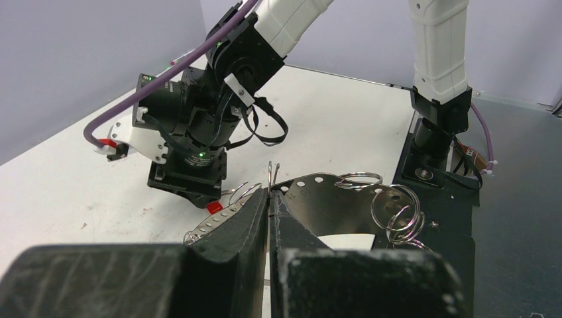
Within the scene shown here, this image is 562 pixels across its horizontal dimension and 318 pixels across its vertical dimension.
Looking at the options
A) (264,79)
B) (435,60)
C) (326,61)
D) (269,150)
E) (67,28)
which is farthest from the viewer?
(326,61)

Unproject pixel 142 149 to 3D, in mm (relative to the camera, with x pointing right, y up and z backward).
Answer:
(-164, 16, -342)

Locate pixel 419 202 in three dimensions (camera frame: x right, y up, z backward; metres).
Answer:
(0.231, -0.065, -0.468)

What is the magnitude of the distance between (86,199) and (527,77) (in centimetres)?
96.1

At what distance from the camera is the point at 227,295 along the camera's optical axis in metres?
0.054

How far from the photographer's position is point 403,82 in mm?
795

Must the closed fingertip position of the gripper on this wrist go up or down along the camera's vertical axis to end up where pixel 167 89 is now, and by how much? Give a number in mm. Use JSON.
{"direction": "up", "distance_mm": 92}

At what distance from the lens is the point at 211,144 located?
1.130 feet

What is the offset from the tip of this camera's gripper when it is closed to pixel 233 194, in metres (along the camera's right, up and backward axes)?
(-0.074, -0.038, -0.347)

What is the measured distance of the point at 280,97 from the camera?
28.78 inches

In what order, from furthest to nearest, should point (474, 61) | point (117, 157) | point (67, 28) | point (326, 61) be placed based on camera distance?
point (326, 61), point (474, 61), point (67, 28), point (117, 157)

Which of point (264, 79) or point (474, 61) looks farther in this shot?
point (474, 61)

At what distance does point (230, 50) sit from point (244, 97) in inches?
1.91

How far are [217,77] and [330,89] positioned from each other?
1.660 feet

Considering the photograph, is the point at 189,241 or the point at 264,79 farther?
the point at 189,241

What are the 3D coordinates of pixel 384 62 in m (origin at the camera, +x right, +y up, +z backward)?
(0.289, 0.275, -0.787)

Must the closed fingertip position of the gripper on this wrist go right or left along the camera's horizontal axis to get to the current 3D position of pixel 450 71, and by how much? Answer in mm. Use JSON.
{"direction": "right", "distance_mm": 251}

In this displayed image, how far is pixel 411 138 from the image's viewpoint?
1.908 feet

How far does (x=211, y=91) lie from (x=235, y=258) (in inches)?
10.89

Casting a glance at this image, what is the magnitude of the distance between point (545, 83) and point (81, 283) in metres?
0.900

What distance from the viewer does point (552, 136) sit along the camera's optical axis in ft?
1.945

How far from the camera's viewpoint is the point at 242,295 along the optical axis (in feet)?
0.219

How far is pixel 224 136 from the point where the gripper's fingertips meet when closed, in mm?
217

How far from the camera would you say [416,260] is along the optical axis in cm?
3.3

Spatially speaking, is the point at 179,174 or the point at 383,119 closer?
the point at 179,174

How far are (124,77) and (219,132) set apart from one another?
61.4 cm

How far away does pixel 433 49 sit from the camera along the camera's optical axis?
382mm
